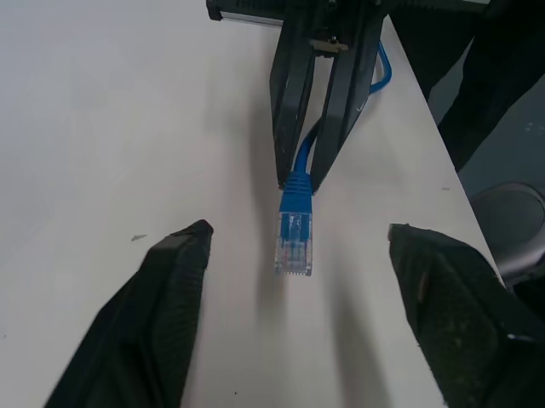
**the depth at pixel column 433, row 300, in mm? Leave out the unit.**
76

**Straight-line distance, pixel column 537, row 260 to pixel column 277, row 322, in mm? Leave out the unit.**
273

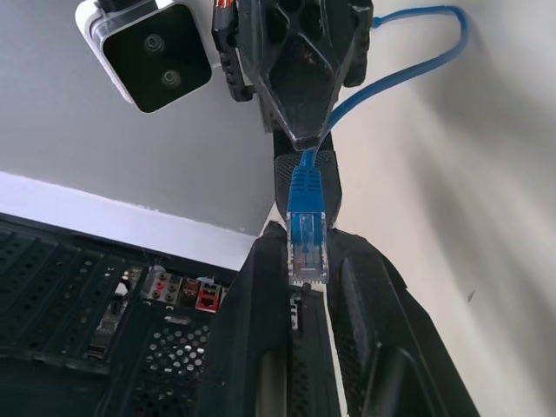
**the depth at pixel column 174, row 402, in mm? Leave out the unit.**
230

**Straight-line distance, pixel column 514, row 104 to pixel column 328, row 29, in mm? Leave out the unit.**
156

